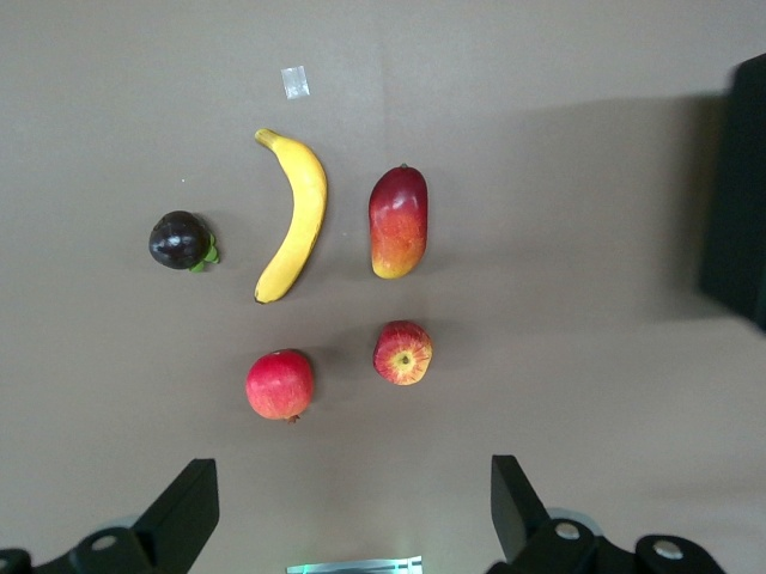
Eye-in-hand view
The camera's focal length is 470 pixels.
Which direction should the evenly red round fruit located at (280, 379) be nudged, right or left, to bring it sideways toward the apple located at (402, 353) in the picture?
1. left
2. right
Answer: 2
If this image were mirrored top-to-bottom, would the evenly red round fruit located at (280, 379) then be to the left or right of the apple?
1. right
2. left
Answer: 2
